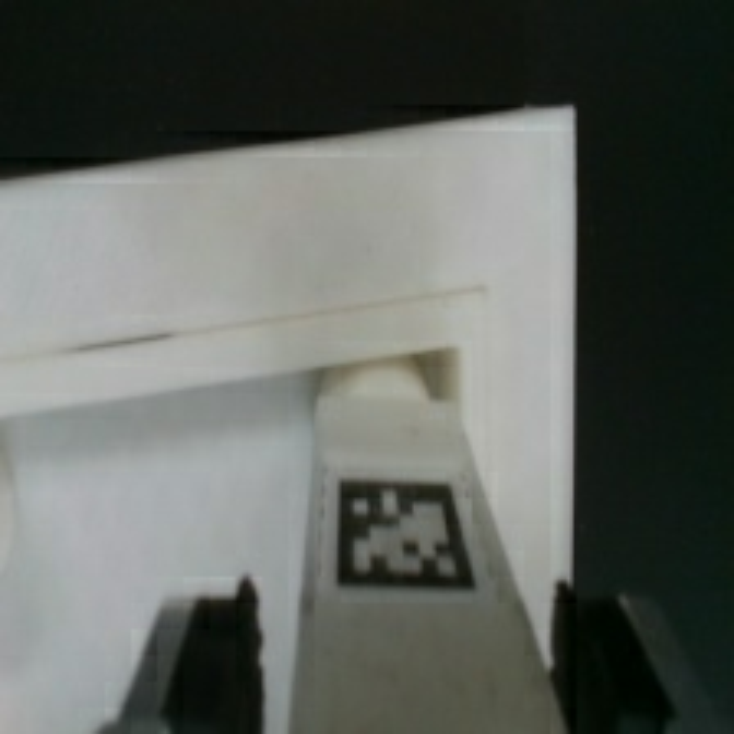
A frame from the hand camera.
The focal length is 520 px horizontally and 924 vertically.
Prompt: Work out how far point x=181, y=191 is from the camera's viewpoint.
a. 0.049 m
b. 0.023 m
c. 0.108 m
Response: c

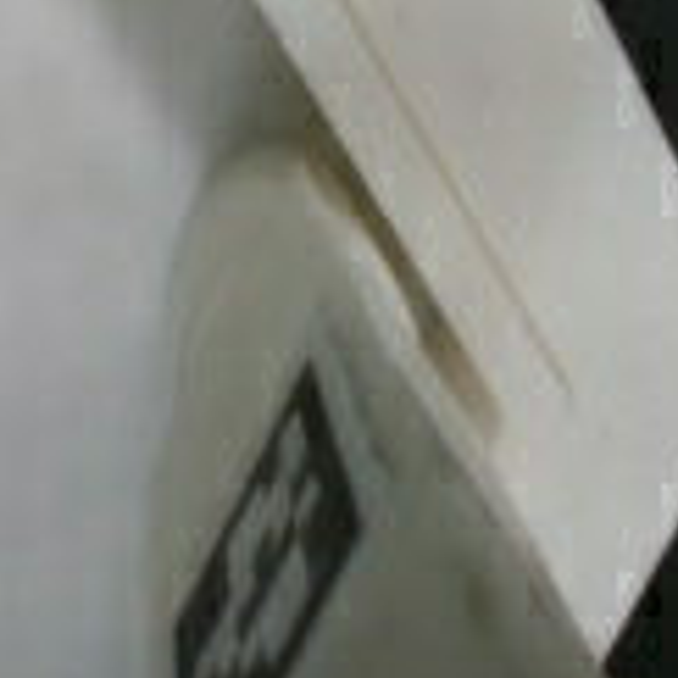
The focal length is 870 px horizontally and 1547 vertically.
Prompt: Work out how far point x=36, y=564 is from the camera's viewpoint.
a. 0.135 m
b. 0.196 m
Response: a

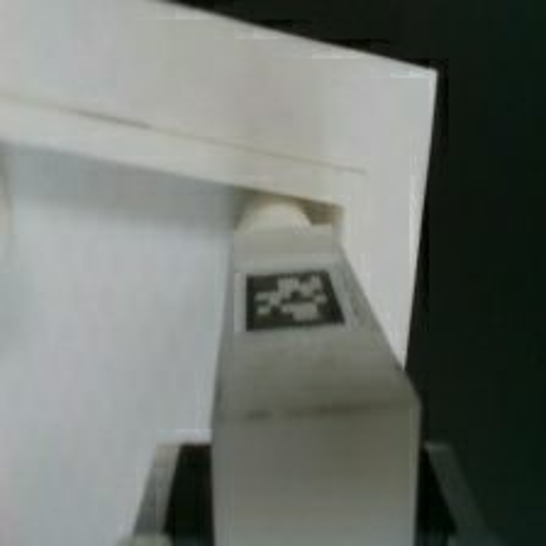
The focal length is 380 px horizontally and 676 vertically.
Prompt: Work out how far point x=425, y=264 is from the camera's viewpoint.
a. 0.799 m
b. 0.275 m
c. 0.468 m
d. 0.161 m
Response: d

